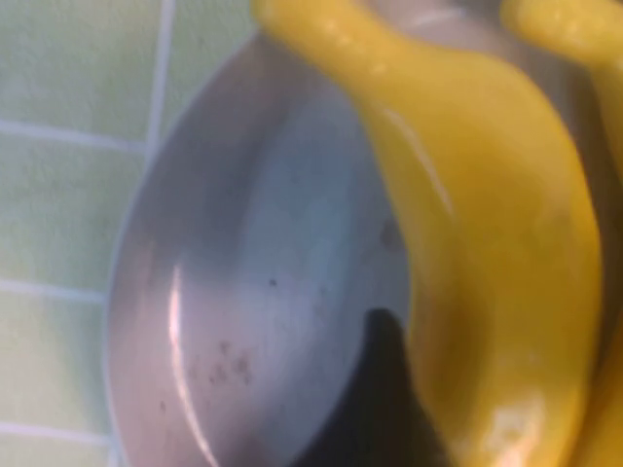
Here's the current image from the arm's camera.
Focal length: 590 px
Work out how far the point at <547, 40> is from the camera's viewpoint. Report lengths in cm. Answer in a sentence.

Along the camera's viewing axis, the point at <547, 40> is 13.0 centimeters out.

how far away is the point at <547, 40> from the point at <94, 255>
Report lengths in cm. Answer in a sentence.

As the crow flies, the point at <94, 255> to the point at <547, 40> is 11.6 centimeters.

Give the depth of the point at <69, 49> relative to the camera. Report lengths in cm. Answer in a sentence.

The z-distance from the camera to the point at <69, 49> is 13.6 centimeters.

